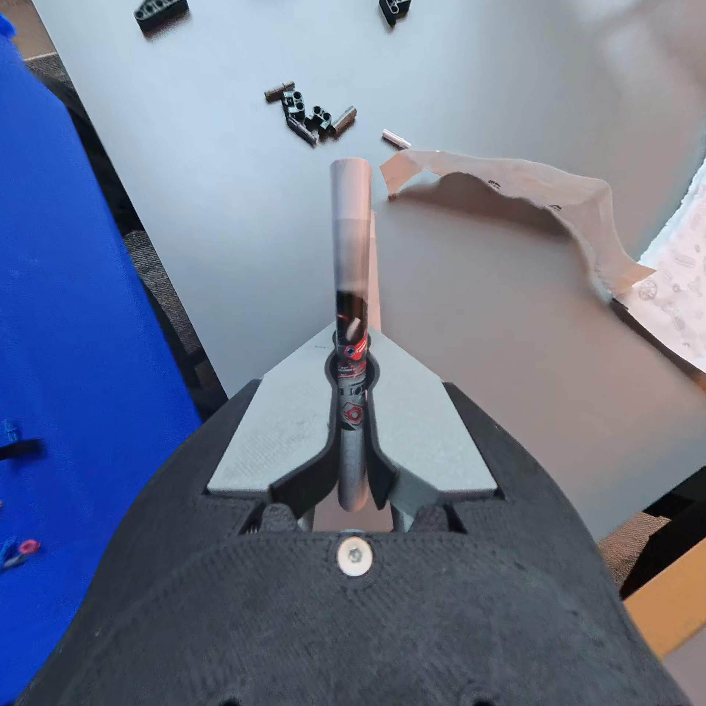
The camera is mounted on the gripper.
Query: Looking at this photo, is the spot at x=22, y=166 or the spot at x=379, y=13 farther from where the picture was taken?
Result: the spot at x=379, y=13
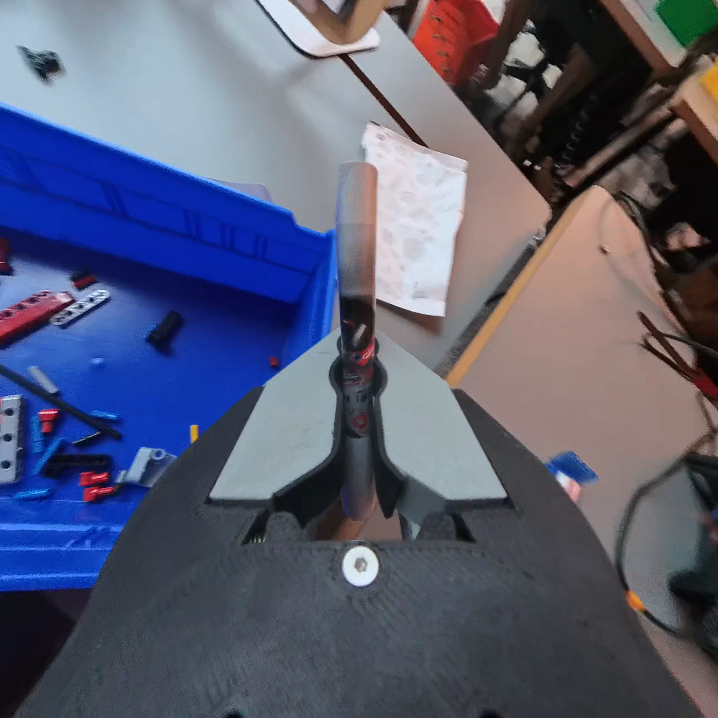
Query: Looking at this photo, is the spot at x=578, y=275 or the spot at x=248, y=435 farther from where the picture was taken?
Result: the spot at x=578, y=275
